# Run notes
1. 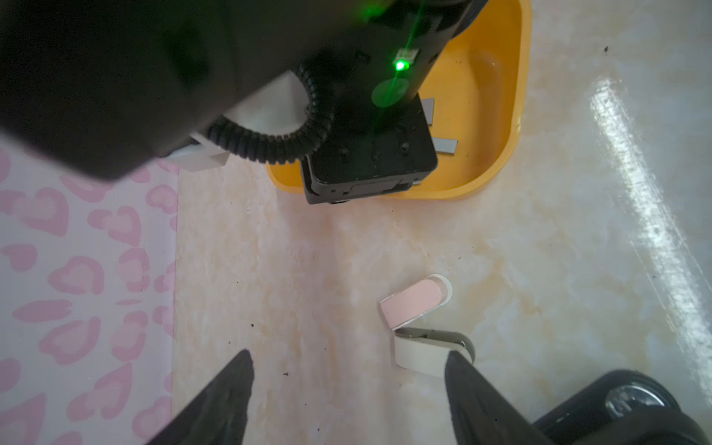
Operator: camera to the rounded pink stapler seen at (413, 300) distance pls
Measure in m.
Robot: 0.208 m
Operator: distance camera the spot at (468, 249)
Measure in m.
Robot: 0.225 m
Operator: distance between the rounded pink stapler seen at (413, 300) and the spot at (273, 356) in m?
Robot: 0.217 m
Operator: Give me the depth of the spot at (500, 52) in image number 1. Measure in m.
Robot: 0.220 m
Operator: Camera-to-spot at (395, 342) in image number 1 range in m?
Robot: 0.226 m
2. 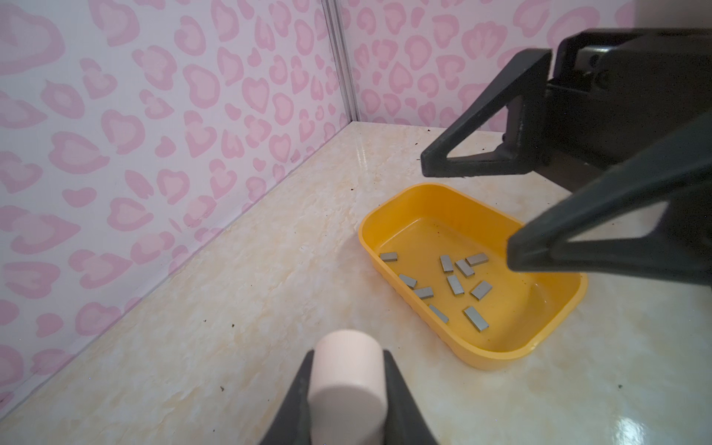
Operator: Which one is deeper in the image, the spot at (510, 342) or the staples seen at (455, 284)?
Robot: the staples seen at (455, 284)
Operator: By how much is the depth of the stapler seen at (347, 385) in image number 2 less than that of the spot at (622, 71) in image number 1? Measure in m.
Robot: 0.125 m
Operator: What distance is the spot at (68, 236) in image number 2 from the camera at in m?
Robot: 0.398 m
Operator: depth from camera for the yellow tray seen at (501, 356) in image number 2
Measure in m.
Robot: 0.218 m
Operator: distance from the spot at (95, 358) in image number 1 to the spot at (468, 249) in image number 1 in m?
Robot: 0.560 m
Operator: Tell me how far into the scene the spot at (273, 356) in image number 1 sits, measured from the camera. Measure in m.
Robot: 0.325 m
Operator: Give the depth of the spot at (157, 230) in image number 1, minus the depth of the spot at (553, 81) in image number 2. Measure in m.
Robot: 0.357 m
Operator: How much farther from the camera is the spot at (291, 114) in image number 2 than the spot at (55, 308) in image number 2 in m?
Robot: 0.261 m
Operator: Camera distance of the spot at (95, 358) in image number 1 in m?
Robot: 0.389 m
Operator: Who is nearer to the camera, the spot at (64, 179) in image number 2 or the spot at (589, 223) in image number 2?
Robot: the spot at (589, 223) in image number 2
